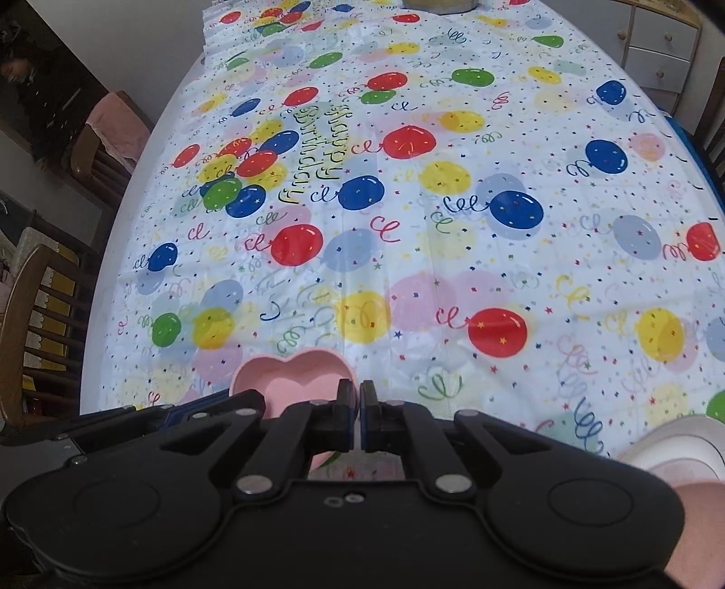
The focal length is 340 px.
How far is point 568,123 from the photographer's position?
259 millimetres

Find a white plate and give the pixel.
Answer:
(680,442)

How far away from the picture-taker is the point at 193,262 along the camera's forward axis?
323mm

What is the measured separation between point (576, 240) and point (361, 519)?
26.3cm

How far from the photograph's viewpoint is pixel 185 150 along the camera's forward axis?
41.6 cm

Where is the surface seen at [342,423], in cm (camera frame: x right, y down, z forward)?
(-0.4, 3.5, 9.9)

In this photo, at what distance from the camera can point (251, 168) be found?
1.143 ft

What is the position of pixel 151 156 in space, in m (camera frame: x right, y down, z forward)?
(-0.344, -0.257, 0.452)

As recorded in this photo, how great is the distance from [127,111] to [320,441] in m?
1.223

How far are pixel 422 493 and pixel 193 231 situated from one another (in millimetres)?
367

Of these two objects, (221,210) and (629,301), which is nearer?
(629,301)

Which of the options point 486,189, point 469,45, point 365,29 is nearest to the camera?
point 486,189

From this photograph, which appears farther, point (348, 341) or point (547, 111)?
point (547, 111)

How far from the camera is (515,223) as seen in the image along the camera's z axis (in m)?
0.243

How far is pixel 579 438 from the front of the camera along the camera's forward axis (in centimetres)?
18.0

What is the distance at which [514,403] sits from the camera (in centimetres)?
20.1

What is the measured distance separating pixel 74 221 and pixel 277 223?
2056mm

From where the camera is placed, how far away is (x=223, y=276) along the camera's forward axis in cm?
30.6
